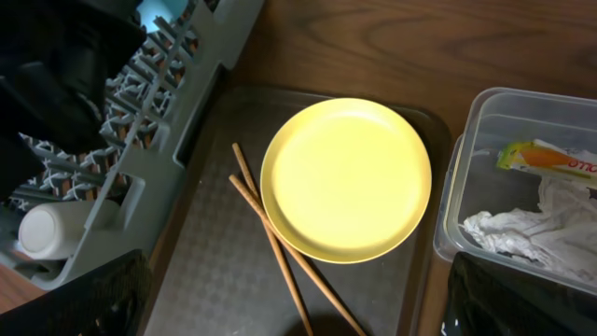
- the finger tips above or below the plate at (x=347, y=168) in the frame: below
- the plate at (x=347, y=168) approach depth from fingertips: 9.7 inches
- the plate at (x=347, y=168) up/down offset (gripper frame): down 3.0 inches
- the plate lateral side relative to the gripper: right
